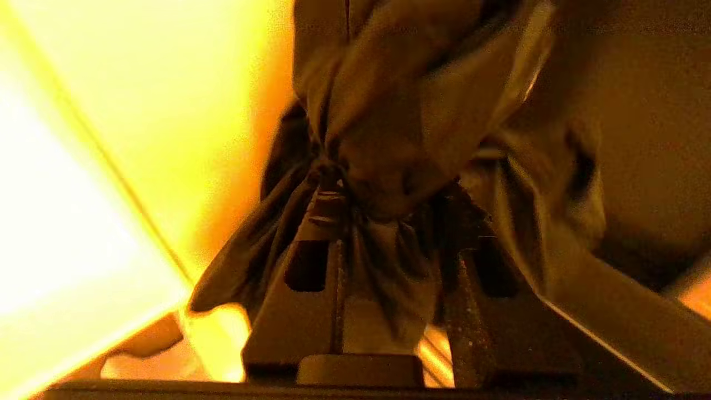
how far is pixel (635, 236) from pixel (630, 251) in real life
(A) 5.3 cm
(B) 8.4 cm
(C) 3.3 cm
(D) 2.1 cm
(D)

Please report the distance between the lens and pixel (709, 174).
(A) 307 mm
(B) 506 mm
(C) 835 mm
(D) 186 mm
(A)

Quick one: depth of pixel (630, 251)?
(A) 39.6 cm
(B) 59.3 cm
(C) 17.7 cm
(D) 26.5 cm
(A)

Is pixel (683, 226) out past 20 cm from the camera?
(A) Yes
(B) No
(A)

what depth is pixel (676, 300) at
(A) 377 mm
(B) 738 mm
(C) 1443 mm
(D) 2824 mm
(A)

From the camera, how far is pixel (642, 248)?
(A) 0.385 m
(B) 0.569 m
(A)

